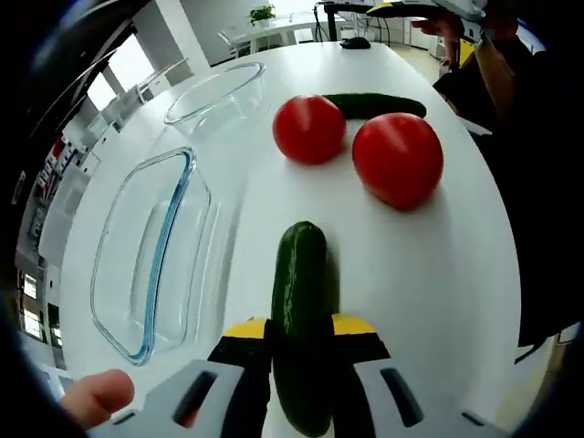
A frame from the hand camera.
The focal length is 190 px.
Input: What is the depth value of the counter at pixel x=438, y=273, in centimetres? Digits only.
Output: 11.7
Input: Can you measure the counter at pixel x=438, y=273 to the spot at x=295, y=299, in centimetres? Digits only.
Output: 11.2
Input: Which of the spot at x=173, y=156 and the spot at x=380, y=312 is at the greater distance from the camera?
Output: spot at x=173, y=156
Input: i need the depth for the spot at x=164, y=342
(in centimetres) Digits only.
Output: 12.9
Input: If I drew a straight line from the spot at x=173, y=156 to the spot at x=312, y=313, how long would it be, in centimetres? Digits only.
Output: 18.0
Input: which is nearer, the spot at x=312, y=313 or the spot at x=259, y=128
Output: spot at x=312, y=313
